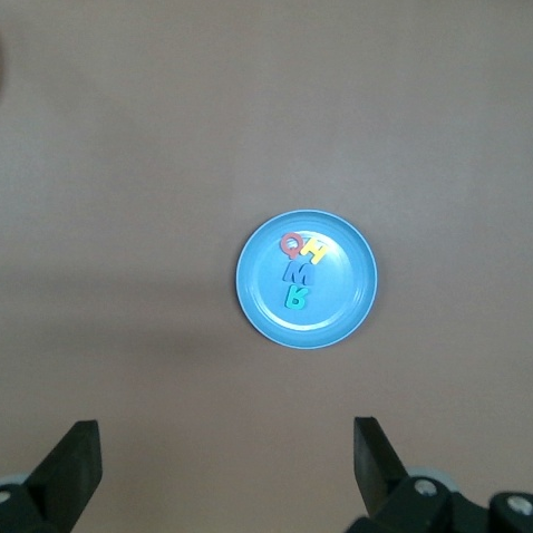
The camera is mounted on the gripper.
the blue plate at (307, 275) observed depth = 62.3 cm
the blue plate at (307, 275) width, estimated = 19.6 cm
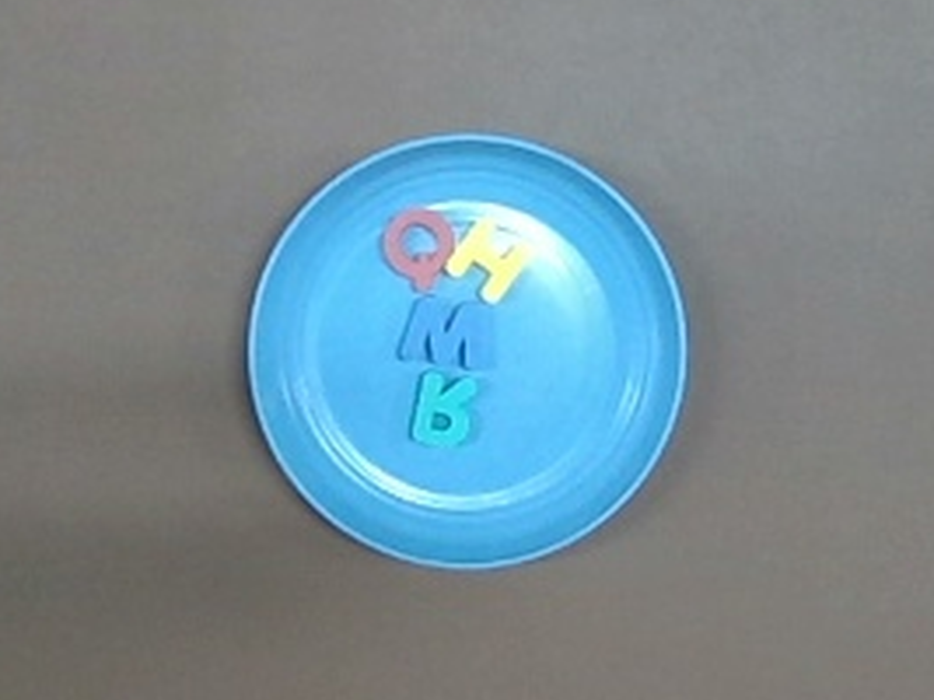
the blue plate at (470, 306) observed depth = 62.8 cm
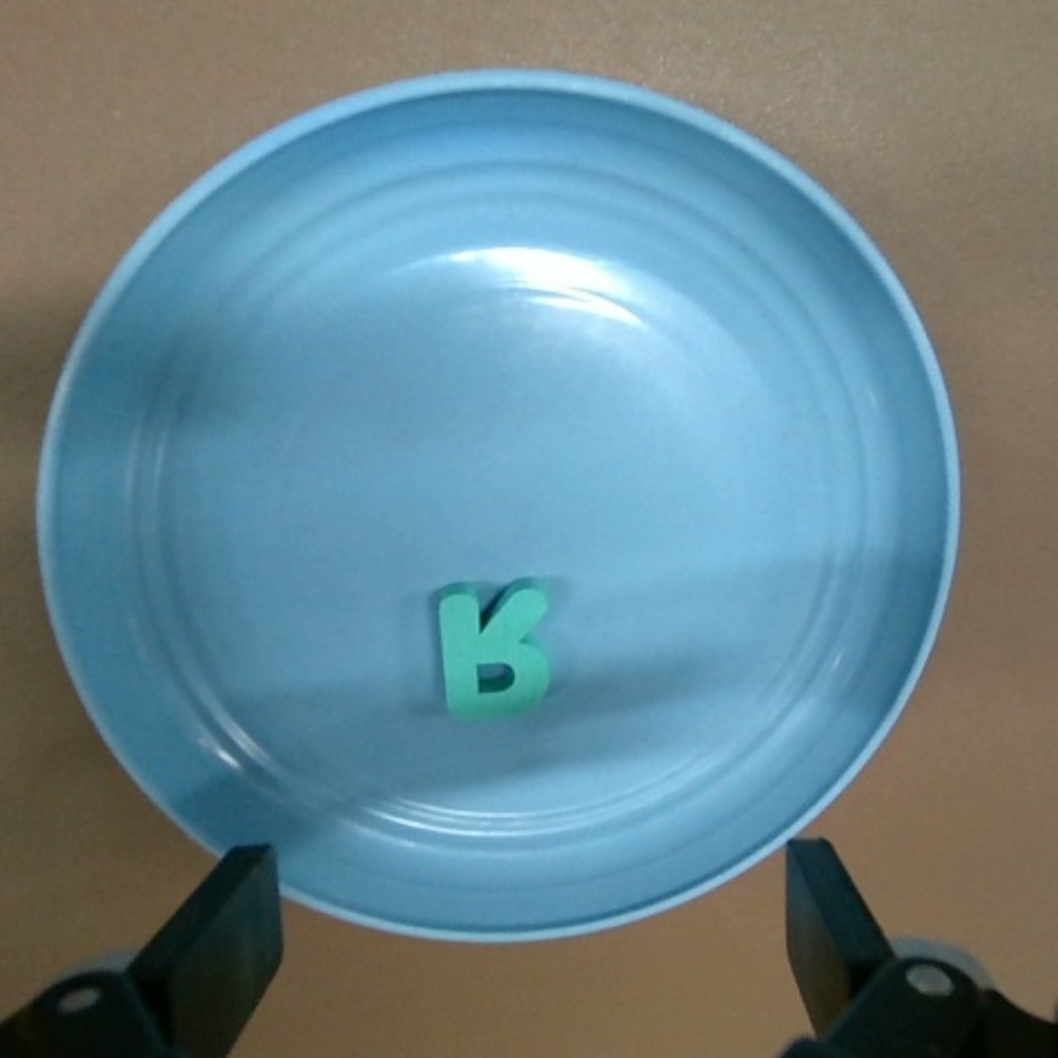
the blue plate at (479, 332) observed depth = 18.8 cm
